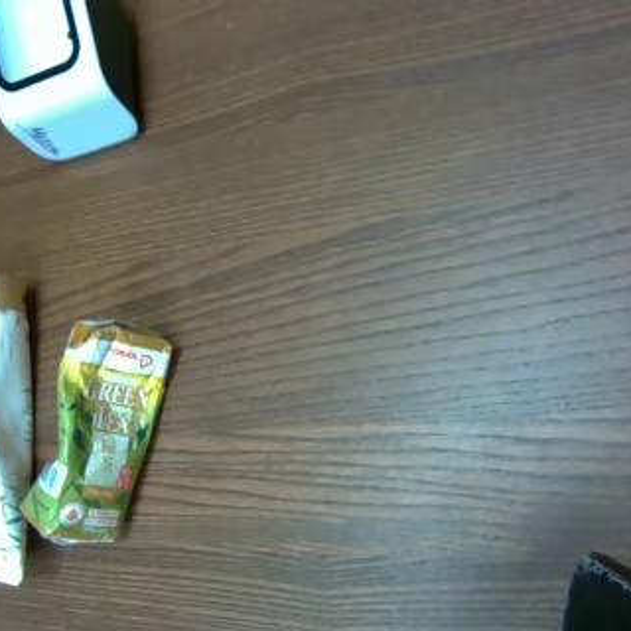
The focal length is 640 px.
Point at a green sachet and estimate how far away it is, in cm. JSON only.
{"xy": [101, 454], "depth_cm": 39.0}
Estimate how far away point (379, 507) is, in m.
0.357
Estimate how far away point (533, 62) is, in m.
0.358
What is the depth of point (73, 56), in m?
0.411
